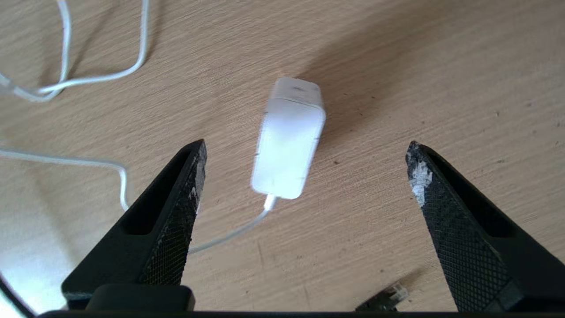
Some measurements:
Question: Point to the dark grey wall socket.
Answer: I don't see any dark grey wall socket in this image.

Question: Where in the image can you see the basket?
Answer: I don't see any basket in this image.

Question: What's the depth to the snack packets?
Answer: I'd need a view that shows the snack packets, and this one doesn't.

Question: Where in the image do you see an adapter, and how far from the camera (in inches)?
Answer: (x=289, y=138), 5.5 in

